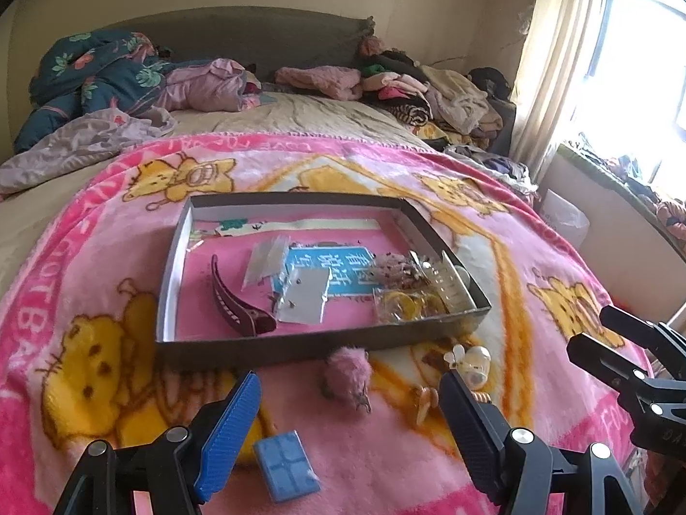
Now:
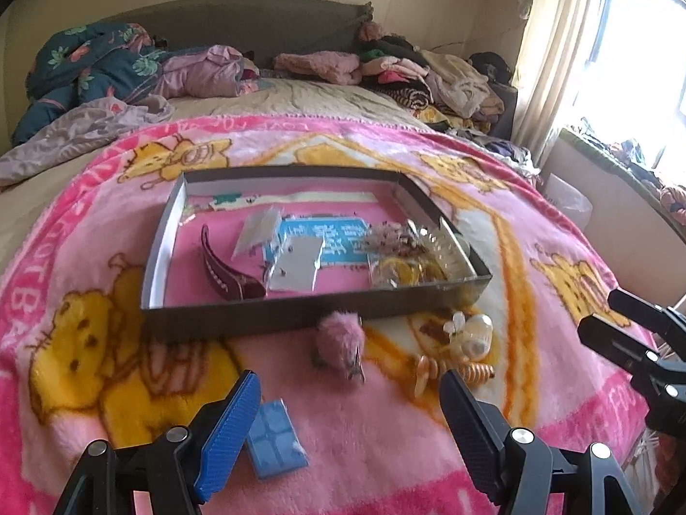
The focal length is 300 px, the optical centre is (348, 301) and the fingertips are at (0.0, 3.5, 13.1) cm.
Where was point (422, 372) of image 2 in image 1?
[424, 402]
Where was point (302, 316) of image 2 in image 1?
[311, 349]
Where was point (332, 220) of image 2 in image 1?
[337, 249]
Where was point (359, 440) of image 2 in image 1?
[366, 466]
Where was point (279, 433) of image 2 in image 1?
[294, 462]
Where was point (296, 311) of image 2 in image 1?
[306, 345]
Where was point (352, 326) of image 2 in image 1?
[360, 361]
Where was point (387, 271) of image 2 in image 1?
[391, 304]
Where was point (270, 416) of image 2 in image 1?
[285, 446]
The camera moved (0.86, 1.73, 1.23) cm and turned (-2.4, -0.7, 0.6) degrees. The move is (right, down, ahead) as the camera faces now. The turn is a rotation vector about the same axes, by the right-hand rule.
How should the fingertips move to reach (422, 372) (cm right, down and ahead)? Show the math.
In image 1: (424, 402)
Lens distortion: too large to triangulate
Depth ≈ 21.2 cm
Right of the camera ≈ 5.5 cm
Down from the camera ≈ 5.2 cm
From the fingertips = (right, down, depth) - fingertips = (5.5, 5.2, 21.2) - (0.0, 3.5, 13.1) = (5.5, 1.7, 8.1) cm
Between the fingers? no
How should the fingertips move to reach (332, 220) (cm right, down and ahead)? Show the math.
In image 1: (337, 249)
Lens distortion: too large to triangulate
Depth ≈ 34.1 cm
Right of the camera ≈ -1.8 cm
Down from the camera ≈ -9.5 cm
From the fingertips = (right, down, depth) - fingertips = (-1.8, -9.5, 34.1) - (0.0, 3.5, 13.1) = (-1.8, -13.0, 21.0) cm
Between the fingers? no
